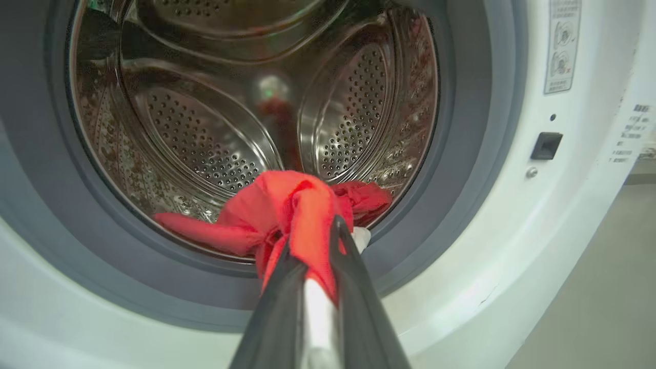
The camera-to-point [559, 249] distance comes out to 227 mm.
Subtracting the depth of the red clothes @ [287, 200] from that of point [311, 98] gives 380 mm.
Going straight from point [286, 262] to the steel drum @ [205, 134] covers 487 mm.
